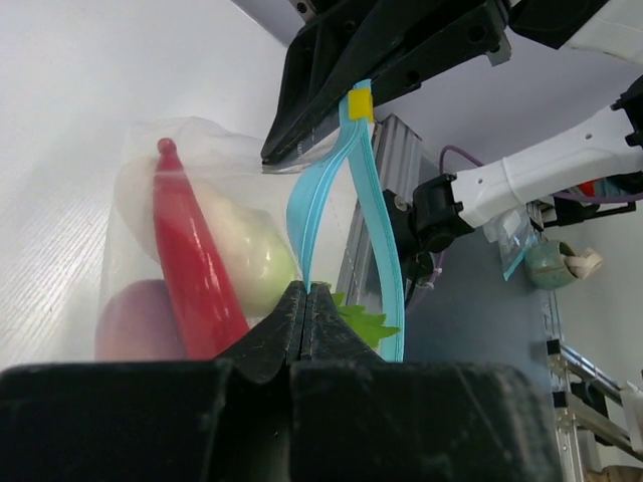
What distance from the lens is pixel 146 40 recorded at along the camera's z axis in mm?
482

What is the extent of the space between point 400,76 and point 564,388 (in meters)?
0.846

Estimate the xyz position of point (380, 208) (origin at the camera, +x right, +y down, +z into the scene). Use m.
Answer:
(0.025, -0.017, 0.176)

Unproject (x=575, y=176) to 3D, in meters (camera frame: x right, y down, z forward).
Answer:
(0.273, -0.077, 0.424)

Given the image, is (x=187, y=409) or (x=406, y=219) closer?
(x=187, y=409)

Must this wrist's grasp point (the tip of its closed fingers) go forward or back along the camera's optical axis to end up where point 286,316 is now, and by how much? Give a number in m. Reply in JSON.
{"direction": "back", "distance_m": 0.044}

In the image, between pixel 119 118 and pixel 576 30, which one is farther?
pixel 119 118

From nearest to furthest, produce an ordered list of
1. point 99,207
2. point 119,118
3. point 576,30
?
point 576,30 < point 99,207 < point 119,118

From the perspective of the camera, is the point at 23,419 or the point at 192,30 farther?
the point at 192,30

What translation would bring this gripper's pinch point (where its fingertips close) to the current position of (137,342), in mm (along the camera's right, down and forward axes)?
(-157, 67, 190)

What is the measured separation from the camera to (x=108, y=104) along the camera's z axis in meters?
0.419

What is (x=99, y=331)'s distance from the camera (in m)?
0.336

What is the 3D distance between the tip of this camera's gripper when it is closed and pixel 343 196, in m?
0.462

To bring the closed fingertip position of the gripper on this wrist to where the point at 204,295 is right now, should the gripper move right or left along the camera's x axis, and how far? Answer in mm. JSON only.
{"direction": "left", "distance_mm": 54}

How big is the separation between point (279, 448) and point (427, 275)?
0.607m

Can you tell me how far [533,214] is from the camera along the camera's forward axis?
3.462 ft

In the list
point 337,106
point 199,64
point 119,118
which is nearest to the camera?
point 337,106

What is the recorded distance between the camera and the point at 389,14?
0.168 m

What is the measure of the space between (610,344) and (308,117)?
124.8 centimetres

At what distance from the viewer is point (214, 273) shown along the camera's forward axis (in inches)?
7.84

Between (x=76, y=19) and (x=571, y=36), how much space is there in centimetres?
48.8

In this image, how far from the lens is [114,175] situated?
15.53 inches

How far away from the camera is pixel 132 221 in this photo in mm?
386

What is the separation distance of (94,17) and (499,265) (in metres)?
0.801

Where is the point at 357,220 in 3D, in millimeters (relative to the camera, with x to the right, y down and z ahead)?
(50, -40, 602)

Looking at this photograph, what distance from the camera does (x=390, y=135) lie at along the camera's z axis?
0.749 metres

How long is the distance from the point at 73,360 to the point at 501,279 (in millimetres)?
758
